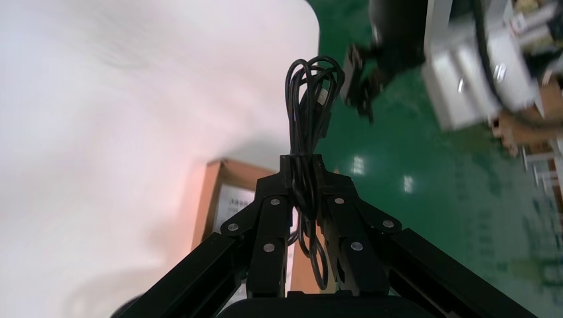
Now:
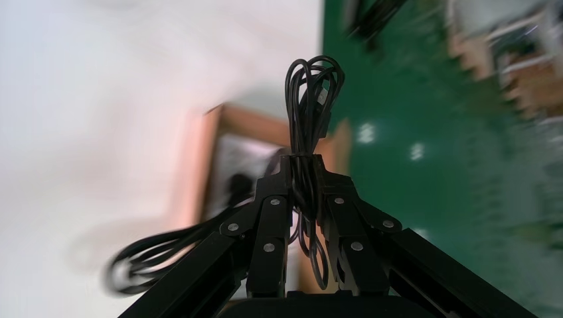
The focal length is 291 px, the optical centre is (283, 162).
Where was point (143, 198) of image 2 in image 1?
[142, 249]
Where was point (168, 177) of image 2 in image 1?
[168, 227]
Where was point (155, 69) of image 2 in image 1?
[160, 124]
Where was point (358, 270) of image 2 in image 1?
on the gripper
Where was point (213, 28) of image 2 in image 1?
[215, 84]
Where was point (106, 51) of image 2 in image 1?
[116, 109]
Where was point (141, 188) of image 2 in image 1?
[141, 239]
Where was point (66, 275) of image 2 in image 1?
out of view
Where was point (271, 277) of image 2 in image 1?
on the gripper
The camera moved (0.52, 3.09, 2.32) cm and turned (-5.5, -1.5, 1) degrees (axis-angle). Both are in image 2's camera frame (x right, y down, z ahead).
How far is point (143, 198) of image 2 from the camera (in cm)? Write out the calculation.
Same point in image 1: (142, 249)
Lens distortion: small
Without the rotation = (142, 249) rotated by (5.5, 1.5, -1) degrees = (156, 221)
Disparity in y = 221 - 198 = 23 px
Pixels from centre = 221 - 162 = 59 px
Depth = (focal length * move down - pixels from centre * move ahead) / disparity = (291 * 3.09 - 59 * 2.32) / 23 = (899.19 - 136.88) / 23 = 762.31 / 23 = 33.1 cm
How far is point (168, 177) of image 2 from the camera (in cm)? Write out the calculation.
Same point in image 1: (168, 227)
Lens distortion: small
Without the rotation = (168, 227) rotated by (5.5, 1.5, -1) degrees = (179, 200)
Disparity in y = 200 - 177 = 23 px
Pixels from centre = 200 - 162 = 38 px
Depth = (focal length * move down - pixels from centre * move ahead) / disparity = (291 * 3.09 - 38 * 2.32) / 23 = (899.19 - 88.16) / 23 = 811.03 / 23 = 35.3 cm
